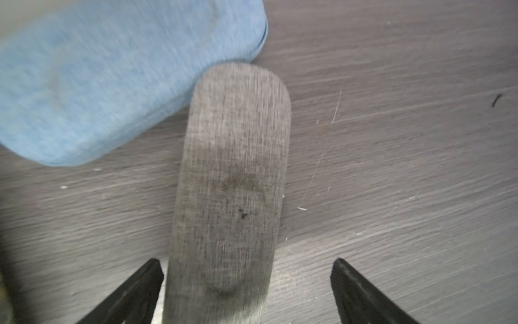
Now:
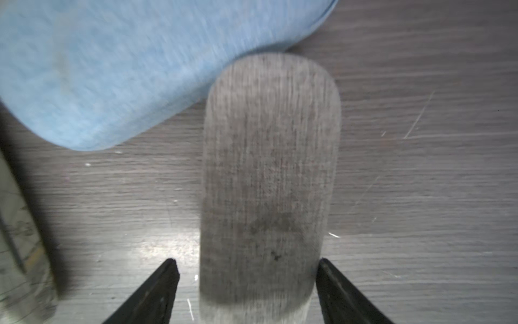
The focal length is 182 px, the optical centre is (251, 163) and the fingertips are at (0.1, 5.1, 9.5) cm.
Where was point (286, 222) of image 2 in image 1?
[252, 183]
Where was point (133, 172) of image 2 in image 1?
[113, 186]
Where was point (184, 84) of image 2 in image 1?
[162, 96]
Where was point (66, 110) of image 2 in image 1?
[53, 124]
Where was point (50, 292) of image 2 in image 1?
out of view
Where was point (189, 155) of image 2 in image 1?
[168, 161]
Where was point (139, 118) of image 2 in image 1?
[122, 127]
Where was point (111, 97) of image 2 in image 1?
[98, 109]
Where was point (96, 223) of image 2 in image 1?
[72, 248]
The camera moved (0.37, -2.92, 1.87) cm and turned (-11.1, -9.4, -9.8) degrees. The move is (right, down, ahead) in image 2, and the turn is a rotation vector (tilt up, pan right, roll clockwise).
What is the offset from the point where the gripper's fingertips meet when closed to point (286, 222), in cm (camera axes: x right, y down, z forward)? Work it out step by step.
Same point in image 1: (252, 183)
Lens distortion: small
Without the rotation = (252, 183) rotated by (11.1, 9.4, 9.8) degrees = (282, 150)
Disparity in y = 150 - 222 = -72 px
Pixels from centre = 150 - 163 = -13 px
Depth = (focal length × move down - pixels from centre × move ahead) / disparity = (182 × (-2.92) - (-13) × 1.87) / (-72) = (-531.44 - (-24.31)) / (-72) = -507.13 / (-72) = 7.0 cm
Right of the camera = (x - centre x) × depth / focal length = (286 - 251) × 7.0 / 182 = 1.3 cm
Down from the camera = (y - centre y) × depth / focal length = (222 - 163) × 7.0 / 182 = 2.3 cm
From the fingertips = (right, down, depth) - fingertips = (1.3, 2.3, 7.0) - (0.1, 5.1, 9.5) = (1.2, -2.8, -2.5) cm
Would the fingertips close on that exact spot? no
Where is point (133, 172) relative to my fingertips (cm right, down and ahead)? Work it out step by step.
Same point in image 1: (113, 186)
Lens distortion: small
Without the rotation = (113, 186) rotated by (11.1, 9.4, 9.8) degrees = (156, 131)
Disparity in y = 131 - 172 = -41 px
Pixels from centre = 131 - 163 = -32 px
Depth = (focal length × move down - pixels from centre × move ahead) / disparity = (182 × (-2.92) - (-32) × 1.87) / (-41) = (-531.44 - (-59.84)) / (-41) = -471.6 / (-41) = 11.5 cm
Right of the camera = (x - centre x) × depth / focal length = (133 - 251) × 11.5 / 182 = -7.5 cm
Down from the camera = (y - centre y) × depth / focal length = (172 - 163) × 11.5 / 182 = 0.6 cm
From the fingertips = (right, down, depth) - fingertips = (-7.5, 0.6, 11.5) - (0.1, 5.1, 9.5) = (-7.6, -4.5, 2.0) cm
Would the fingertips close on that exact spot? no
